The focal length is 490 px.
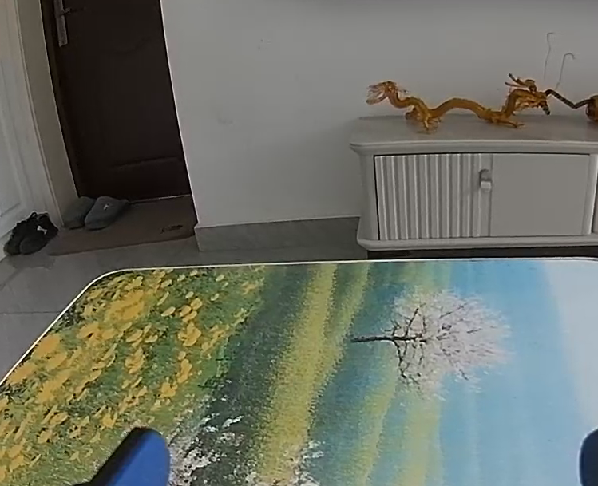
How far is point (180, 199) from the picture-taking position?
227.9 centimetres

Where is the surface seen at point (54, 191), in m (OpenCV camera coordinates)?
(-1.262, -0.280, 2.293)

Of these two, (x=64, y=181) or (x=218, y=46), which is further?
(x=64, y=181)

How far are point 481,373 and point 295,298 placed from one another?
191mm

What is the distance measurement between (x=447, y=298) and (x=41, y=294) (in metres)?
1.703

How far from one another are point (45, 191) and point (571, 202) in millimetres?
2308

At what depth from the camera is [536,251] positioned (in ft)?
4.306

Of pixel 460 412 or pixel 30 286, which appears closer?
pixel 460 412

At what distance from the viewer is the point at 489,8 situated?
1203 millimetres

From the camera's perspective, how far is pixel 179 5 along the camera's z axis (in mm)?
1401

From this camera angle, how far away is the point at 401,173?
1188mm

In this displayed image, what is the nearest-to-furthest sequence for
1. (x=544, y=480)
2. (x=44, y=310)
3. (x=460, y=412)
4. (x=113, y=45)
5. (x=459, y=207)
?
(x=544, y=480), (x=460, y=412), (x=459, y=207), (x=44, y=310), (x=113, y=45)

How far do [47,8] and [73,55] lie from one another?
318mm

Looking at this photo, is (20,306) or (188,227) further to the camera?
(188,227)

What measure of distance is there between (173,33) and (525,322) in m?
1.441

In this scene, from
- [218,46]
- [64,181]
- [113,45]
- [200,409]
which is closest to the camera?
[200,409]

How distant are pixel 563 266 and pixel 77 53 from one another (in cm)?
242.3

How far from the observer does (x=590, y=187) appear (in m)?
1.101

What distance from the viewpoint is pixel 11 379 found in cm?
40.2

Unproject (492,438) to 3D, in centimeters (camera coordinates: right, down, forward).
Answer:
(11.5, 11.9, 26.4)

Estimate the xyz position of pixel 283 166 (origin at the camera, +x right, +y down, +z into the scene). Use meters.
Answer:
(-0.051, -0.243, 1.552)

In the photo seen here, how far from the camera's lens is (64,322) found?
1.580 ft

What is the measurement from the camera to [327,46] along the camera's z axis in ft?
4.448
